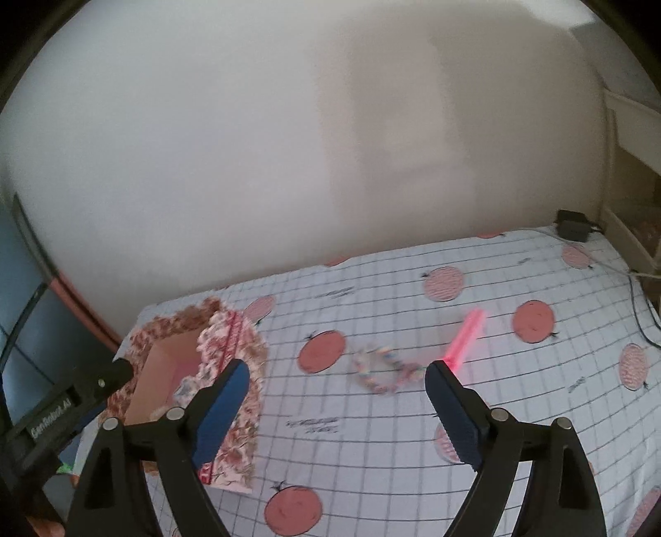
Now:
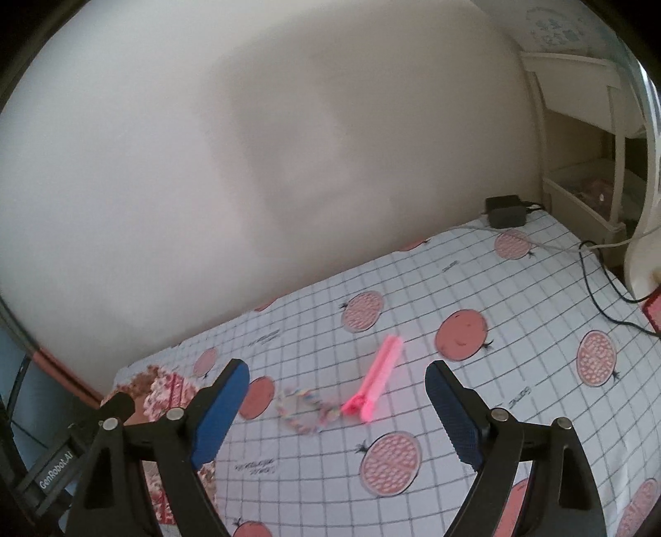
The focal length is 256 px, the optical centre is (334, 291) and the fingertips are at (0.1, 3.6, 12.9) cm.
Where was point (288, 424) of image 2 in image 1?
[361, 381]
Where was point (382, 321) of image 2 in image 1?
[463, 296]
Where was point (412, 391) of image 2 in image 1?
[490, 363]
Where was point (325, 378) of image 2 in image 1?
[405, 340]
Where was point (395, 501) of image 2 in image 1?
[467, 469]
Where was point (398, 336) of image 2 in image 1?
[481, 311]
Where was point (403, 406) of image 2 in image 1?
[481, 376]
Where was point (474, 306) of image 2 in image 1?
[544, 299]
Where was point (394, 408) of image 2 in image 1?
[473, 377]
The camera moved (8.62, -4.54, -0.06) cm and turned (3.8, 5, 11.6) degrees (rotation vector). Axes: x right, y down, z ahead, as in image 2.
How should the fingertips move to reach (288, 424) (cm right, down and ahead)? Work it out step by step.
Same point in image 1: (361, 381)
Lens distortion: too large to triangulate
Estimated depth ≈ 28.5 cm
Right of the camera ≈ -5.8 cm
Down from the camera ≈ 16.7 cm
From the fingertips = (right, down, depth) - fingertips = (-5.8, 16.7, 28.5) - (0.1, 3.6, 12.9) = (-5.9, 13.1, 15.6) cm
Between the fingers? no
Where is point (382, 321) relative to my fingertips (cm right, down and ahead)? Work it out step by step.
Same point in image 1: (463, 296)
Lens distortion: too large to triangulate
Estimated depth ≈ 33.6 cm
Right of the camera ≈ 6.4 cm
Down from the camera ≈ 4.1 cm
From the fingertips = (right, down, depth) - fingertips = (6.4, 4.1, 33.6) - (0.1, 3.6, 12.9) = (6.3, 0.5, 20.7) cm
Between the fingers? no
